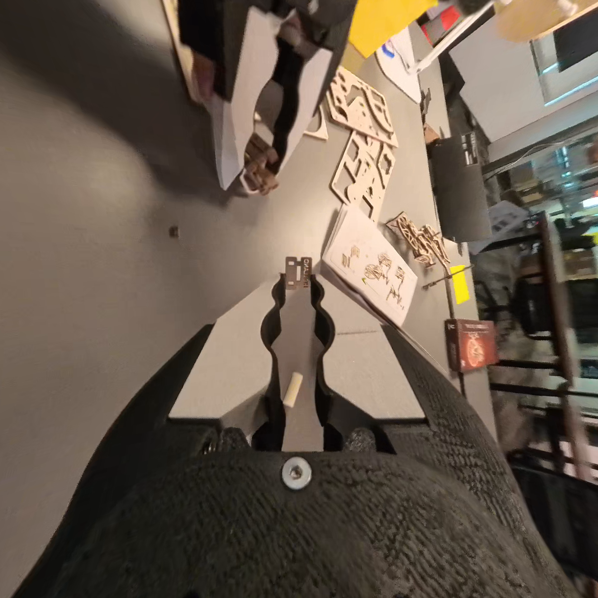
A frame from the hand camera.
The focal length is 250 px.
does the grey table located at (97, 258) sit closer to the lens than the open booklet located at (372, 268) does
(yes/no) Yes.
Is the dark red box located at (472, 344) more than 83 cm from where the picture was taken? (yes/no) No.
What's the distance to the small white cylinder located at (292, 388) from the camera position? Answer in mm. I'd say 221 mm.
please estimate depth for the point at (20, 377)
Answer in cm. Close to 12.2 cm.
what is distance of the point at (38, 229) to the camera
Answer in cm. 13.3 cm from the camera.
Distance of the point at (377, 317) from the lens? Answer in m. Approximately 0.329 m.
